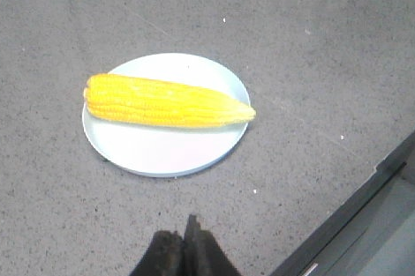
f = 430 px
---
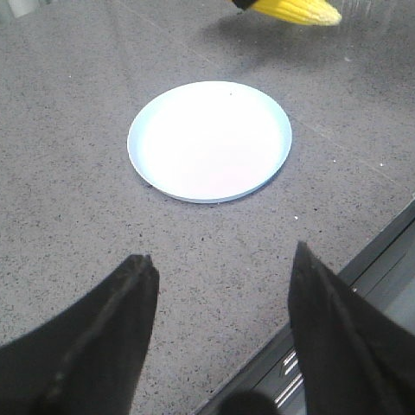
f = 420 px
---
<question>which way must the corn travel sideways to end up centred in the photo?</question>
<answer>left</answer>
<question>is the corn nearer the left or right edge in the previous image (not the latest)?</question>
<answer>left</answer>
